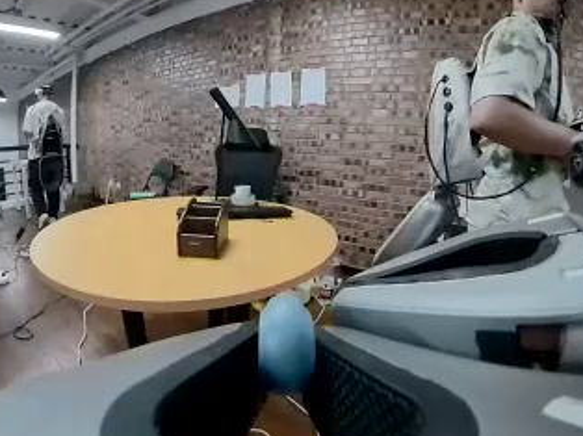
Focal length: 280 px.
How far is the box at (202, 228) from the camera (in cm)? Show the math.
True size ≈ 13.2 cm
Endpoints: (177, 228), (227, 228)
Size in pixels = 227 − 177 = 50 px
Depth = focal length × true size ÷ size in pixels = 280 × 13.2 ÷ 50 = 73.9 cm
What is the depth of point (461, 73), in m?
0.740
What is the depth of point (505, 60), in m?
0.560
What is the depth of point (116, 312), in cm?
155.6
